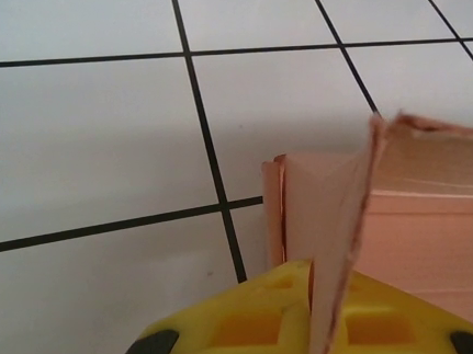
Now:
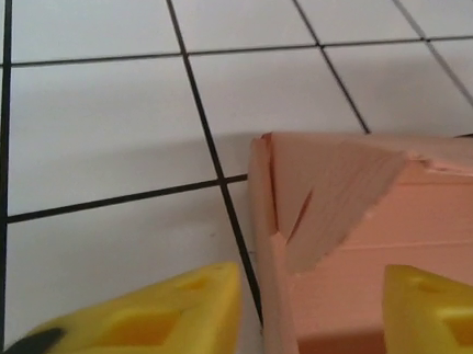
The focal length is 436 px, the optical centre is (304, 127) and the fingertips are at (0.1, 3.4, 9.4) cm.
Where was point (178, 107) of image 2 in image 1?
[177, 116]
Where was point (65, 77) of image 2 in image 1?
[49, 79]
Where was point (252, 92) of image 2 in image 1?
[263, 99]
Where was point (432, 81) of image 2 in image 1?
[468, 88]
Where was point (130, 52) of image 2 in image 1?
[125, 50]
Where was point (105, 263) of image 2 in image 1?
[82, 309]
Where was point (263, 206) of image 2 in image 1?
[271, 247]
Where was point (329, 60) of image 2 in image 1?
[352, 62]
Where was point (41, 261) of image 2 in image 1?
[4, 306]
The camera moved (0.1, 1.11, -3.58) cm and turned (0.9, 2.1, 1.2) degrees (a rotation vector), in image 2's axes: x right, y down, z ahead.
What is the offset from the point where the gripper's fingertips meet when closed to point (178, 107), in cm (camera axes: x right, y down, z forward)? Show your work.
Same point in image 1: (177, 116)
Lens distortion: small
With the camera's turn undone = (177, 116) rotated by (-0.9, -2.1, -1.2) degrees = (159, 126)
Disparity in x = 159 - 178 = -19 px
Pixels from centre = 159 - 304 = -145 px
Depth = (focal length * move right - pixels from centre * move ahead) / disparity = (436 * 0.1 - (-145) * (-3.58)) / (-19) = (43.6 - 519.1) / (-19) = -475.5 / (-19) = 25.0 cm
Right of the camera = (x - centre x) * depth / focal length = (178 - 304) * 25.0 / 436 = -7.2 cm
Down from the camera = (y - centre y) * depth / focal length = (107 - 127) * 25.0 / 436 = -1.1 cm
From the fingertips = (right, down, depth) - fingertips = (-7.2, -1.1, 25.0) - (0.1, 3.4, 9.4) = (-7.3, -4.5, 15.6) cm
Would the fingertips close on that exact spot? no
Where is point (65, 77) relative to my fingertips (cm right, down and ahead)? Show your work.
Same point in image 1: (49, 79)
Lens distortion: small
With the camera's turn undone = (49, 79) rotated by (-0.9, -2.1, -1.2) degrees = (27, 91)
Disparity in x = 27 - 65 = -38 px
Pixels from centre = 27 - 304 = -277 px
Depth = (focal length * move right - pixels from centre * move ahead) / disparity = (436 * 0.1 - (-277) * (-3.58)) / (-38) = (43.6 - 991.66) / (-38) = -948.06 / (-38) = 24.9 cm
Right of the camera ≈ -13.8 cm
Down from the camera ≈ -2.9 cm
From the fingertips = (right, down, depth) - fingertips = (-13.8, -2.9, 24.9) - (0.1, 3.4, 9.4) = (-13.9, -6.3, 15.5) cm
Would the fingertips close on that exact spot? no
